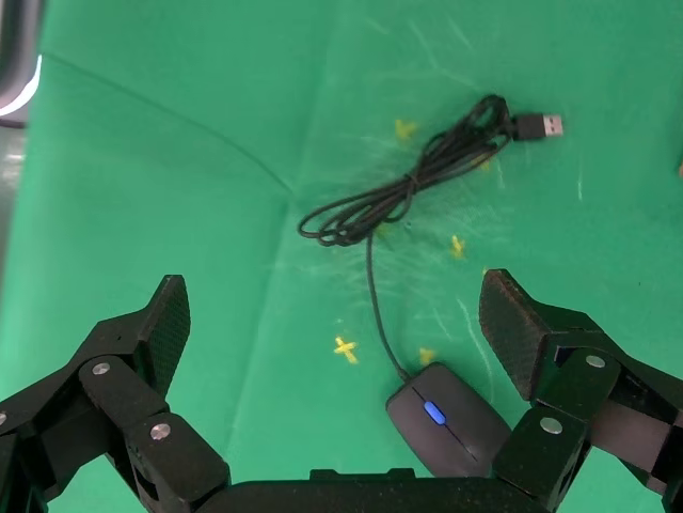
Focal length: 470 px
Given the point at (200, 212) and the point at (644, 331), return the one closer to the camera. -> The point at (200, 212) is closest.
Given the mouse @ (445, 417) and the point at (131, 395), return the one closer to the camera. -> The point at (131, 395) is closest.
Given the point at (139, 224) and the point at (437, 400), return the one closer to the camera. -> The point at (139, 224) is closest.
How far do you reckon the mouse @ (445, 417) is from the point at (429, 441) in centimetres? -> Best guess: 2.0 centimeters.
Where along the depth axis is the point at (261, 339), counting from the camera in centimetres? -> About 30.1 centimeters from the camera.
Please tell me the depth of the point at (429, 441) as seen from the camera. (in centimetres) -> Around 31.8 centimeters.
